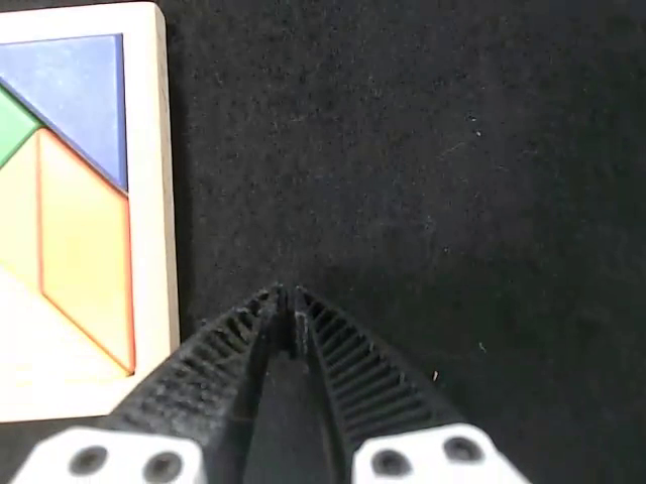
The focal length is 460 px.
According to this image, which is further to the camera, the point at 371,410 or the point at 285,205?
the point at 285,205

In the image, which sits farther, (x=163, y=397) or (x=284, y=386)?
(x=284, y=386)

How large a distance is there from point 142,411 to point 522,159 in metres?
0.121

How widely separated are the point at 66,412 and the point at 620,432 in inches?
6.25

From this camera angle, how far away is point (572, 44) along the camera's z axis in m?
0.140

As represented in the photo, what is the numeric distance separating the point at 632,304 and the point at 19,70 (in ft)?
0.640

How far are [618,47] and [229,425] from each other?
153 mm

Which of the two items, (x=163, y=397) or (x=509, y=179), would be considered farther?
(x=509, y=179)

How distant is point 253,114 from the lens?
0.141m

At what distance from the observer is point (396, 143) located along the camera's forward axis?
5.49 inches

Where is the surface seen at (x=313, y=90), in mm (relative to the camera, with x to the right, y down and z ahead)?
(-1, -45, 142)

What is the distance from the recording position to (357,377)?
95 mm

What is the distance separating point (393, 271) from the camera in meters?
0.136

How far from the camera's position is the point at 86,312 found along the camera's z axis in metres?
0.132

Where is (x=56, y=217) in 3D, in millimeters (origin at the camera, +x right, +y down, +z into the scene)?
(-76, -5, 134)

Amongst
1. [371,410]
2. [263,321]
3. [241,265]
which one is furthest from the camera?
[241,265]

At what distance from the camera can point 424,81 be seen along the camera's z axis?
14.1cm

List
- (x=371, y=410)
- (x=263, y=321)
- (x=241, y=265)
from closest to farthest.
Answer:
(x=371, y=410)
(x=263, y=321)
(x=241, y=265)

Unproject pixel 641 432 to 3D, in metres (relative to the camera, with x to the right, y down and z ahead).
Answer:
(0.094, 0.057, 0.132)

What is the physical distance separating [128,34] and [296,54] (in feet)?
0.165

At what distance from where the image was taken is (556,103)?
0.139 meters

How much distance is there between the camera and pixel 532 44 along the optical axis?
141 millimetres
